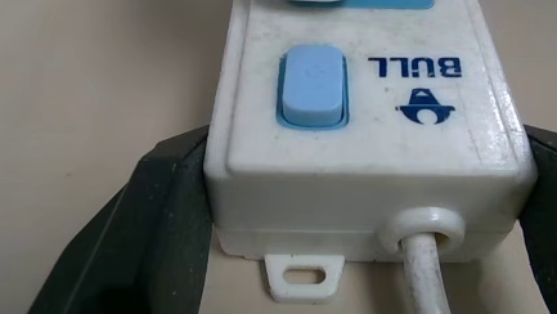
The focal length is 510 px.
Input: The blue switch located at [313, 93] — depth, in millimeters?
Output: About 90 mm.
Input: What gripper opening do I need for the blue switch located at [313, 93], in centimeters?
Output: 1.2 cm
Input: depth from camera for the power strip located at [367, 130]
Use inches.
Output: Approximately 3.5 in.
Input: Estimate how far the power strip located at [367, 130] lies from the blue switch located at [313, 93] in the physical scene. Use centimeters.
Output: Close to 1.2 cm.
